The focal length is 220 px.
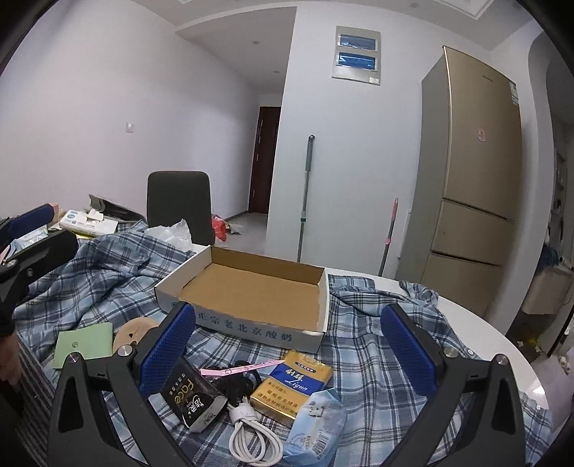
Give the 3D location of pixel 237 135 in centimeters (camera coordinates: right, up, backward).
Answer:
(-79.1, 171.9, -327.4)

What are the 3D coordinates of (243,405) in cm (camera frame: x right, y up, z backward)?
(-3.8, -14.9, -15.6)

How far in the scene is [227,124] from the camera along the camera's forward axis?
2.885m

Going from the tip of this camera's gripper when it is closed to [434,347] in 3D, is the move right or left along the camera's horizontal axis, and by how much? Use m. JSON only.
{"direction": "right", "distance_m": 0.056}

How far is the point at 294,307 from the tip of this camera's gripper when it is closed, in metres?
0.233

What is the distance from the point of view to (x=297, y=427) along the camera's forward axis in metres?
0.130

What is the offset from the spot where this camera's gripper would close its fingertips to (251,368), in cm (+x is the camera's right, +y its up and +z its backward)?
(-3.5, -8.8, -5.8)

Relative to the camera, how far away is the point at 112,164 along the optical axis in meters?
1.279

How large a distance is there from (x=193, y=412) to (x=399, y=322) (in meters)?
0.169

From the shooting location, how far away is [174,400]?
138 mm

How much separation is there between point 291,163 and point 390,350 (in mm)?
1320

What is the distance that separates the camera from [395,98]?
1097 mm

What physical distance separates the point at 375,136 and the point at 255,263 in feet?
4.031

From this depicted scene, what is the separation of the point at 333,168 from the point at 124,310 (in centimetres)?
134.3

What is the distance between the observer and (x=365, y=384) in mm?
198

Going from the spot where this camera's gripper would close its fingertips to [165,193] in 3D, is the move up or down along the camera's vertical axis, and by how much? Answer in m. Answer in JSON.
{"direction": "up", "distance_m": 0.275}

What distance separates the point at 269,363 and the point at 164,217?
107.7 centimetres

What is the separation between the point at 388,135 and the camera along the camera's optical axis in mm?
1189

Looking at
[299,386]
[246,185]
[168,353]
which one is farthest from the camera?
[246,185]

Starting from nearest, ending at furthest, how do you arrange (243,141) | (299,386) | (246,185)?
1. (299,386)
2. (243,141)
3. (246,185)

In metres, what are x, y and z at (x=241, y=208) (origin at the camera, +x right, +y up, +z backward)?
(-0.827, 0.583, -4.048)

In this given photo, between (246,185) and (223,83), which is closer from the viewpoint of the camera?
(223,83)

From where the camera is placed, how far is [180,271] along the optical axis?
33.4 centimetres

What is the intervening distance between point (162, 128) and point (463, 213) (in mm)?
2446

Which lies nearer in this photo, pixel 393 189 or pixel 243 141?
pixel 393 189

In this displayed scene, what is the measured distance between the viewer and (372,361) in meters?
0.229

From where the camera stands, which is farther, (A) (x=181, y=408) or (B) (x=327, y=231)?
(B) (x=327, y=231)
